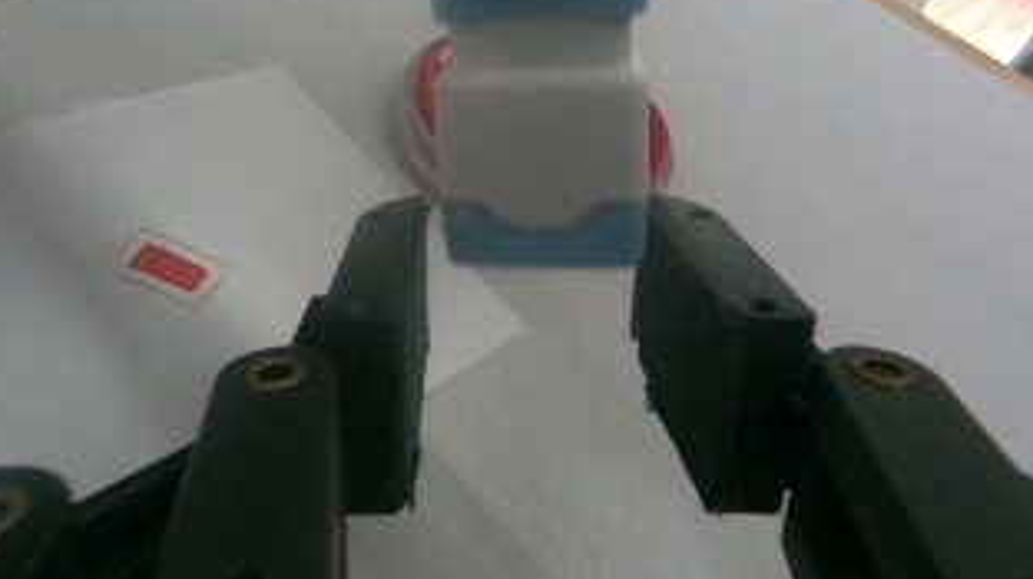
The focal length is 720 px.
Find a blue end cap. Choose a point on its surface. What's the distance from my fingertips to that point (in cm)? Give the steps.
Where the fingertips would meet: at (526, 256), depth ≈ 11.2 cm
Blue end cap: at (600, 239), depth ≈ 8.3 cm
Forward = object depth - fingertip depth = 8.3 - 11.2 = -2.9 cm
Right of the fingertips ≈ 0.6 cm
Down from the fingertips ≈ -0.4 cm
Straight-line distance = sqrt(forward^2 + right^2 + down^2) = sqrt((-2.9)^2 + 0.6^2 + (-0.4)^2) = 3.0 cm
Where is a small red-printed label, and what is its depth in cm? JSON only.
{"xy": [157, 259], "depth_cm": 15.1}
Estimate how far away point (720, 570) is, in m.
0.138
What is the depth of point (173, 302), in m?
0.145
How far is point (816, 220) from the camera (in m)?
0.228
